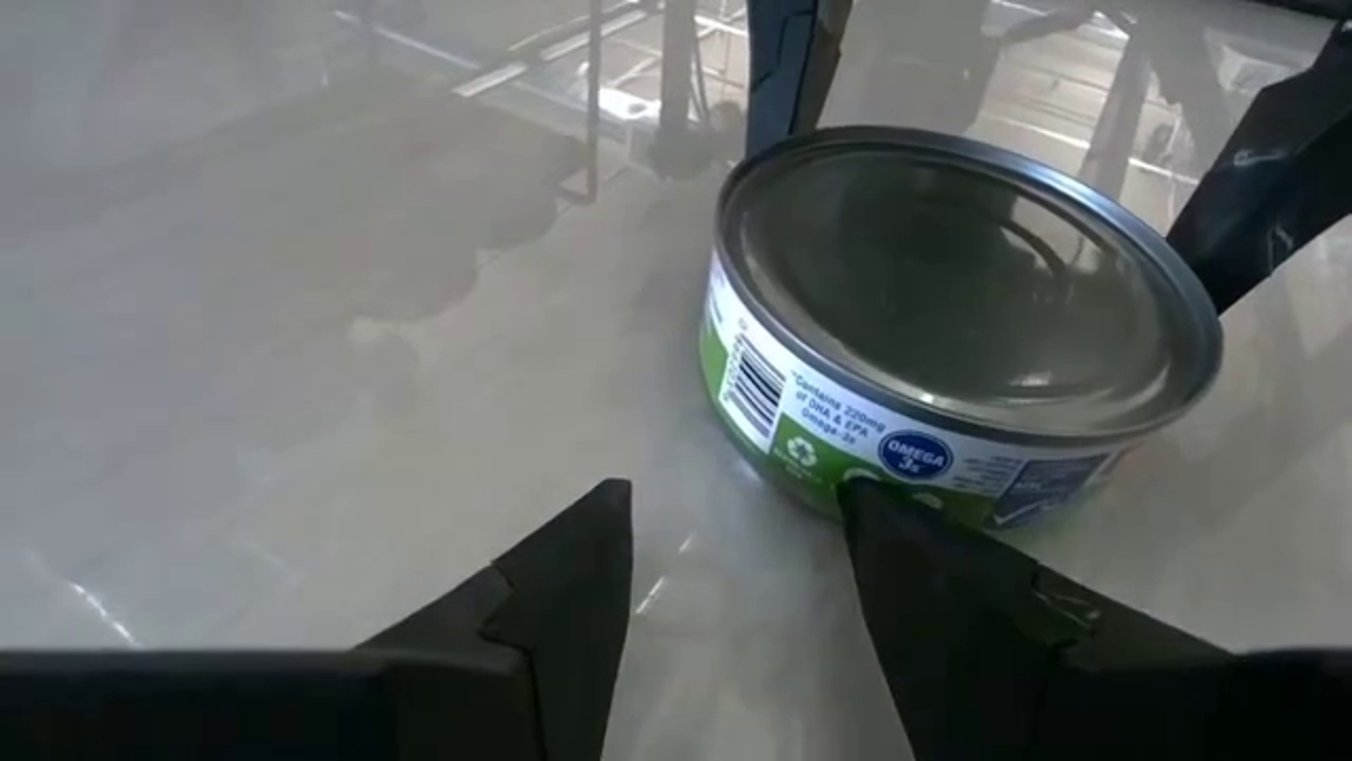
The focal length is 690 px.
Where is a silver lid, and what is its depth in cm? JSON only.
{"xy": [987, 299], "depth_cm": 10.4}
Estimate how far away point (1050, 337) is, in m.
0.10
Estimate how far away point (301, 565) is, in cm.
10.6
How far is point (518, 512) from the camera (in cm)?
11.7
